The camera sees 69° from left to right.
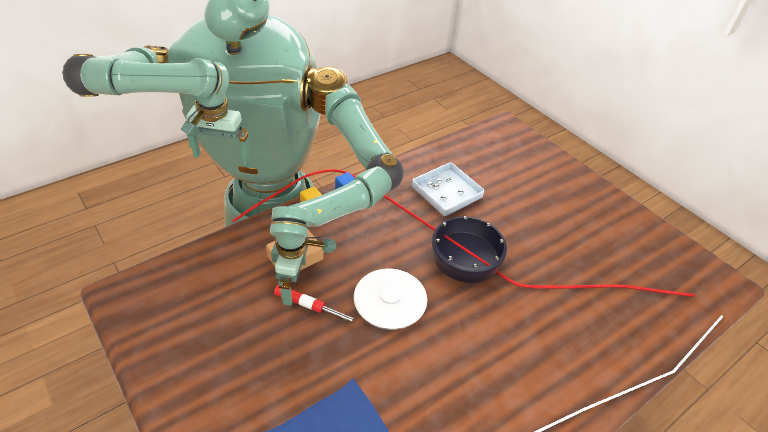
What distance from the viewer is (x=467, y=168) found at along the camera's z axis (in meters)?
1.80

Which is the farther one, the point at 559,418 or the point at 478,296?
the point at 478,296

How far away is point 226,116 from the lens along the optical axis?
1.24 meters

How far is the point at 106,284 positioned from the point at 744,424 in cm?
218.5

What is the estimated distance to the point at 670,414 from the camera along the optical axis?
204.1cm

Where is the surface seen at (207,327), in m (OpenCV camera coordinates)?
(-0.419, 0.265, 1.324)

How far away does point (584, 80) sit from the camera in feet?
10.02

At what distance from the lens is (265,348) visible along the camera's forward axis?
4.245ft

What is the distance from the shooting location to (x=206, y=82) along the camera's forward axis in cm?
114.7

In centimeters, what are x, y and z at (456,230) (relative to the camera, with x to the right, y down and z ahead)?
(20.6, 4.1, 158.6)

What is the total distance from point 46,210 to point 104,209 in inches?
10.03

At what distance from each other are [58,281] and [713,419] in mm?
2596

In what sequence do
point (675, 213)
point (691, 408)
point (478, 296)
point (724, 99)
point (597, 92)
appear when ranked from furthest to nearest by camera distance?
point (597, 92)
point (675, 213)
point (724, 99)
point (691, 408)
point (478, 296)

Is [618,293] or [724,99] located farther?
[724,99]

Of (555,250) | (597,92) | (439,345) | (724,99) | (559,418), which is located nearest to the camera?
(559,418)

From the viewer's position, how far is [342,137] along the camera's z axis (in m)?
3.10

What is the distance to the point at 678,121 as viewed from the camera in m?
2.71

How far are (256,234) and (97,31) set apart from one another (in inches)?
58.96

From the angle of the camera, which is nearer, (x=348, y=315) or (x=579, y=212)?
(x=348, y=315)

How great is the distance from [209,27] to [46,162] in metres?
1.77

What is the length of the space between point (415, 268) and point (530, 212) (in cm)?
42.8

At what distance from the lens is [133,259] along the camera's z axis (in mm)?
2395

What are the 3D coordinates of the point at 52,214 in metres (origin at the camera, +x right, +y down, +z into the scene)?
(-1.516, -0.007, 2.551)
